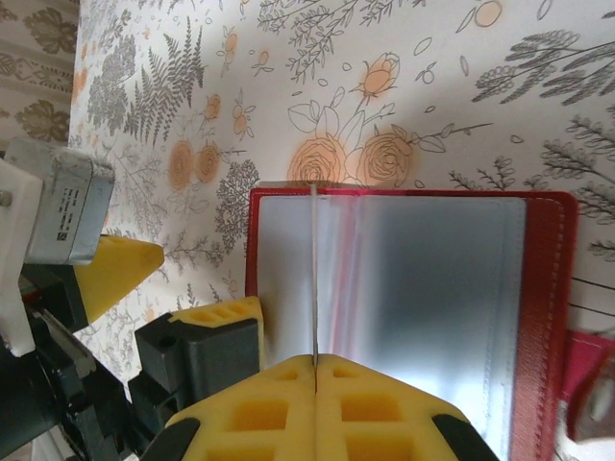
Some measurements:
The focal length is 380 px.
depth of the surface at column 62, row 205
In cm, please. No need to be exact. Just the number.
14
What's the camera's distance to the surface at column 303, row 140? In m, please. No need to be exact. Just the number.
0.20
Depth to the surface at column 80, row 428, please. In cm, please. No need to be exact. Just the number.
14
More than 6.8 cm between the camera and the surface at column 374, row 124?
Yes
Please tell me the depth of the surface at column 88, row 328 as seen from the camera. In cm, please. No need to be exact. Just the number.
43
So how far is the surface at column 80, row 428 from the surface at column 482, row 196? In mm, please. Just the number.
172
